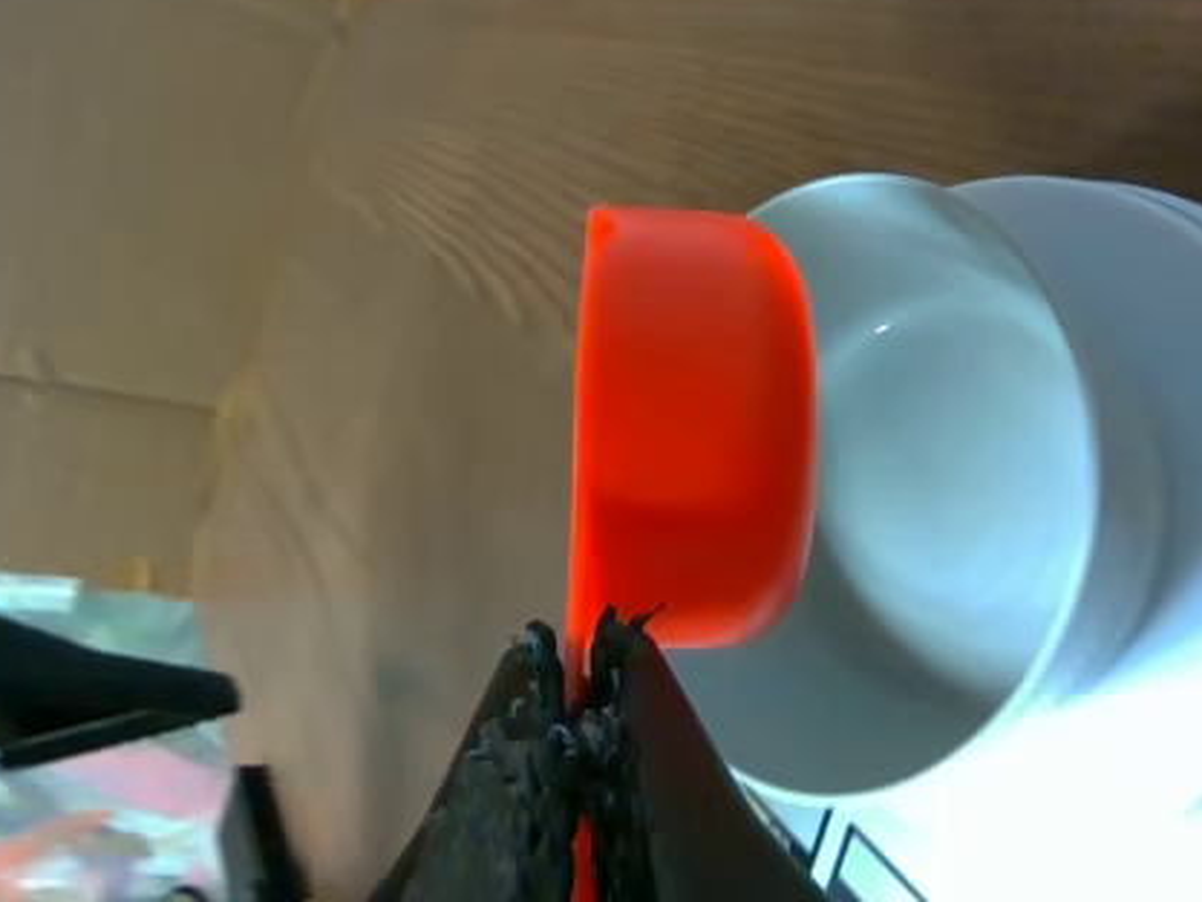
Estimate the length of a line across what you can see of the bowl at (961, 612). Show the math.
Actual size: about 10.2 cm
Edges: (880, 787), (984, 217)
Apparent size = sqrt((984 - 880)^2 + (787 - 217)^2) = 579 px
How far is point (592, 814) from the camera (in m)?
0.066
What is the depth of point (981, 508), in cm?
19.4
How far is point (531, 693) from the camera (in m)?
0.084
